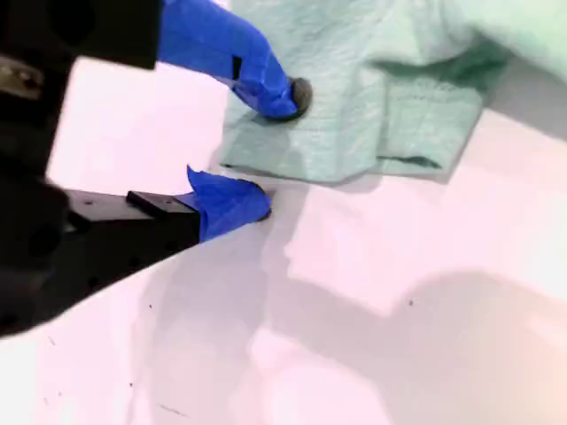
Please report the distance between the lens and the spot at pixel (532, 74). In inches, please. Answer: 4.1 in.
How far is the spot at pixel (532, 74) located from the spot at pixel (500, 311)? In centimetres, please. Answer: 6.9 cm.
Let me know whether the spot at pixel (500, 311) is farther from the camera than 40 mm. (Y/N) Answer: Y.
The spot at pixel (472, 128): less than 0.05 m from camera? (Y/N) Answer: N.
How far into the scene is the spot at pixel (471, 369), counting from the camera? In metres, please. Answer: 0.100 m.
